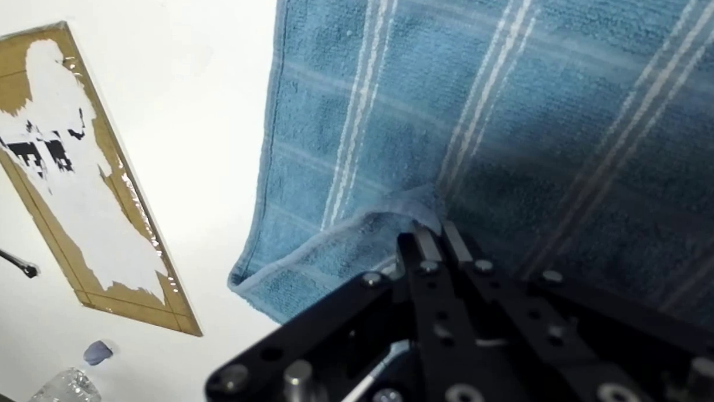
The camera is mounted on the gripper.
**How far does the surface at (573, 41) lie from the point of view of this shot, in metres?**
0.155 metres

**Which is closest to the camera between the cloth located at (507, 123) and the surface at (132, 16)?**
the cloth located at (507, 123)

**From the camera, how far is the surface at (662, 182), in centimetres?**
16.1 centimetres

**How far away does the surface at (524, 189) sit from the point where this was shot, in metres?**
0.186 metres

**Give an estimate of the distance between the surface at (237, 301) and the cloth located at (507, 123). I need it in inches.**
10.6 inches

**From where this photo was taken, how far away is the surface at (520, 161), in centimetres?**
18.2 centimetres

